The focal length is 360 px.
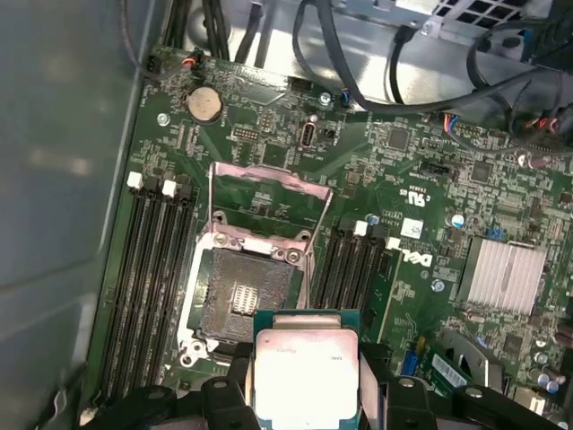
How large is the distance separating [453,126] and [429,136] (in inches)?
0.76

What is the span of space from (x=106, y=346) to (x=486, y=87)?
0.285 meters

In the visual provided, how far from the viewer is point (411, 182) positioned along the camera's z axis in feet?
0.753

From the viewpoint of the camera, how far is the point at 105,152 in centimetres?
19.7

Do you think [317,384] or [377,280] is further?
[377,280]

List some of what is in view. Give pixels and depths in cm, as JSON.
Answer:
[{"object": "motherboard", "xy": [430, 179], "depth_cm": 23.0}, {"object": "metal load plate", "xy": [270, 192], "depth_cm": 22.6}]

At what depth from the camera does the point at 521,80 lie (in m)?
0.211

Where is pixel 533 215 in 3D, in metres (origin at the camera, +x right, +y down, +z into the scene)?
(0.163, 0.000, 0.232)

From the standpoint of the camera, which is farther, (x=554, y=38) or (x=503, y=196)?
(x=503, y=196)

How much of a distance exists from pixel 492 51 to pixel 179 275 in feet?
0.846

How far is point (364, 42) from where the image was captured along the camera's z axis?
0.237m

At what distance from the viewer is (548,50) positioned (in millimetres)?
175

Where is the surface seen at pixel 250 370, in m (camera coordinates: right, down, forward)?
(-0.014, 0.060, 0.137)

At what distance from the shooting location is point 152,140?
0.221m

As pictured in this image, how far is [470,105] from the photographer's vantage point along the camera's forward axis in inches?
9.41

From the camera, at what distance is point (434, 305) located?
23.4 cm

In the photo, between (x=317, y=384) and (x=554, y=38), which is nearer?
(x=317, y=384)

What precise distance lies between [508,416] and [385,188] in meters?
0.153
